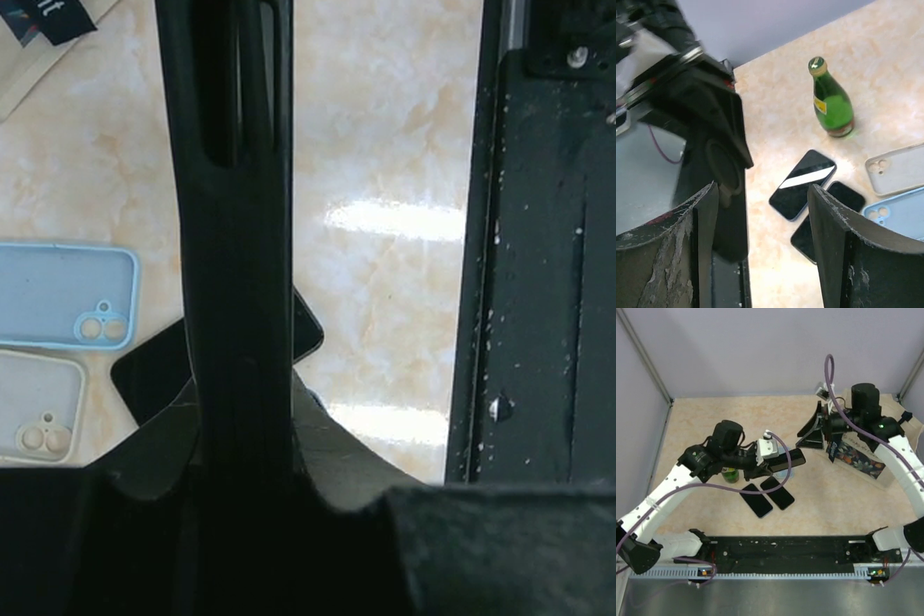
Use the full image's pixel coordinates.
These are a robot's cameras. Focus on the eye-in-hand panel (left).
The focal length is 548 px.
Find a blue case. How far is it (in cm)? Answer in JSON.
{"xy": [35, 295], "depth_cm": 40.4}
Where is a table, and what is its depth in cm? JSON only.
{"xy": [391, 221], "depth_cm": 40.4}
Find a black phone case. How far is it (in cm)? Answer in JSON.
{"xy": [155, 372], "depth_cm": 39.1}
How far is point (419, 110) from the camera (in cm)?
41.4
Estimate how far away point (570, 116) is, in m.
0.403
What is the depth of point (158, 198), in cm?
41.3
